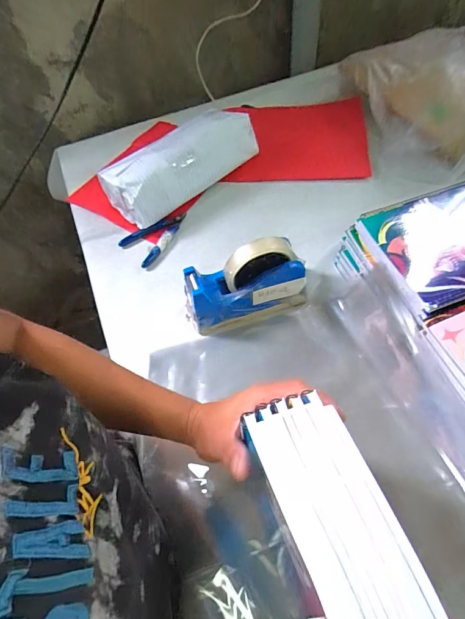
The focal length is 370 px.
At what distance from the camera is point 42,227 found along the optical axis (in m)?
1.01

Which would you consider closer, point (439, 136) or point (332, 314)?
point (332, 314)

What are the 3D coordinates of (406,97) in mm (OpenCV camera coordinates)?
(296, -362, 633)

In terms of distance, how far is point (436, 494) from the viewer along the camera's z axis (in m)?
0.40

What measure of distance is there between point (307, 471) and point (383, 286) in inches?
12.18

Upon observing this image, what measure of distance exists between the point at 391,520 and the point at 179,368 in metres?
0.32

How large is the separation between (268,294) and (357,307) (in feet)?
0.41

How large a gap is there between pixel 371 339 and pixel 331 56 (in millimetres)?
786

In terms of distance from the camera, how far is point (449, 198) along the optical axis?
48.9cm

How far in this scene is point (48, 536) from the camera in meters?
0.18

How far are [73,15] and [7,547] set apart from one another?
0.93m

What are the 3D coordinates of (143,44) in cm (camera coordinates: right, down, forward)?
(-17.8, -52.9, 73.8)

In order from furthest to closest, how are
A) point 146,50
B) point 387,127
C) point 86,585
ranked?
point 146,50 > point 387,127 > point 86,585

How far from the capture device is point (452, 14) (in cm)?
95.7

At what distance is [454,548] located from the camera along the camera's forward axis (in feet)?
1.21

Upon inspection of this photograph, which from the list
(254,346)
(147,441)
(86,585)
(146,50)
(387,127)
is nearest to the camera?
(86,585)

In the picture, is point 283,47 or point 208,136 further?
point 283,47

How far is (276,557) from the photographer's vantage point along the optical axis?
374 millimetres

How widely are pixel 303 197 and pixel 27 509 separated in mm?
582

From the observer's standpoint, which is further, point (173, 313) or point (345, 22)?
point (345, 22)

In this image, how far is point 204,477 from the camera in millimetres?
407

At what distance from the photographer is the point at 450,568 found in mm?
358

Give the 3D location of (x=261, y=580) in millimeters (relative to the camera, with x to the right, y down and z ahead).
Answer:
(28, 266, 363)
